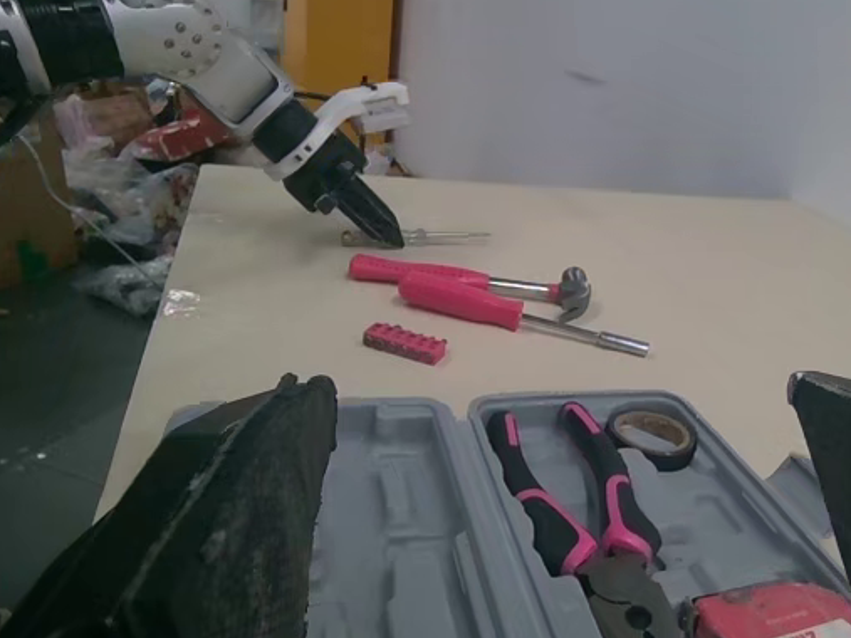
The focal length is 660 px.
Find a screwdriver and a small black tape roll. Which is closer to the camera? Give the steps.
Screwdriver: at (438, 294), depth ≈ 42.6 cm
Small black tape roll: at (665, 440), depth ≈ 31.7 cm
Depths: 31.7 < 42.6
Answer: small black tape roll
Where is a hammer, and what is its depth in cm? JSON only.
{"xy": [573, 291], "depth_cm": 46.7}
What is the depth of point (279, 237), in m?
0.512
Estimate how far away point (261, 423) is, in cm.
7.4
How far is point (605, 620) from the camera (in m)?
0.214
